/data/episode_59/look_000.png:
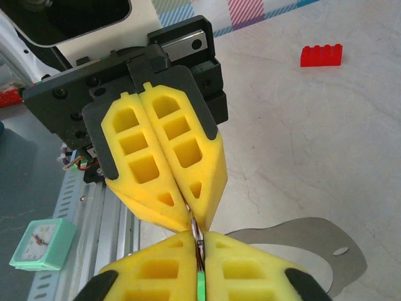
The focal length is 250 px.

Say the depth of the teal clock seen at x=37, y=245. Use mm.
Approximately 321 mm

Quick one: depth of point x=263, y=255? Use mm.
Approximately 71 mm

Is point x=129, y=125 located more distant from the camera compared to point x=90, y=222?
No

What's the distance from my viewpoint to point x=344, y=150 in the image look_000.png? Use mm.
Approximately 311 mm

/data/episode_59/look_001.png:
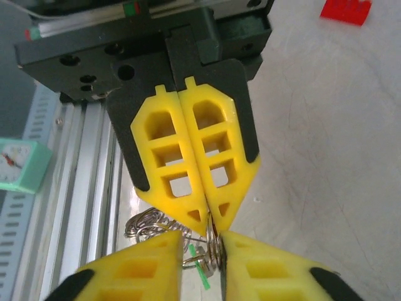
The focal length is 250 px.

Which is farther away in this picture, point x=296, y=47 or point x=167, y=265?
Point x=296, y=47

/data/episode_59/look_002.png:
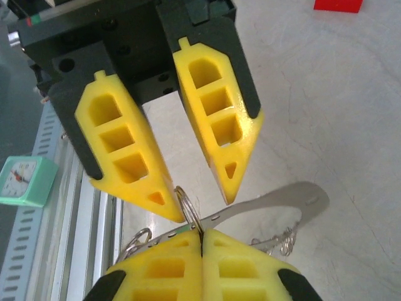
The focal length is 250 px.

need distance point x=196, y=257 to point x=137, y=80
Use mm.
Approximately 96 mm

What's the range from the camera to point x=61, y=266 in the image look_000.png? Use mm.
Approximately 313 mm

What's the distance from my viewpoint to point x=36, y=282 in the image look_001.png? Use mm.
Approximately 268 mm

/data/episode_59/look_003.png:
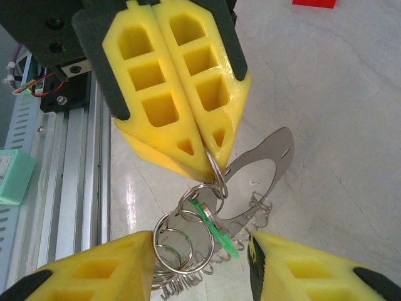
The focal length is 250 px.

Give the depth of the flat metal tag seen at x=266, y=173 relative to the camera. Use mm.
Approximately 276 mm

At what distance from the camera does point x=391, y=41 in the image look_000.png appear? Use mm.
Approximately 414 mm

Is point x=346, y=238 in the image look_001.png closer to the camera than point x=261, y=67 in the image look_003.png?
Yes

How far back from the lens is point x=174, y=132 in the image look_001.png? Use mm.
Approximately 104 mm

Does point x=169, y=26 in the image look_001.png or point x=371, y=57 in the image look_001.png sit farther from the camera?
Point x=371, y=57 in the image look_001.png

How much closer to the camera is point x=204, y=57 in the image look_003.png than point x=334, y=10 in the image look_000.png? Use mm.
441 mm

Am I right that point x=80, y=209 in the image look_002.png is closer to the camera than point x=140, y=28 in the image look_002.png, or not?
No

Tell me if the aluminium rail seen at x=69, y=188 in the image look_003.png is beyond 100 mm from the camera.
Yes

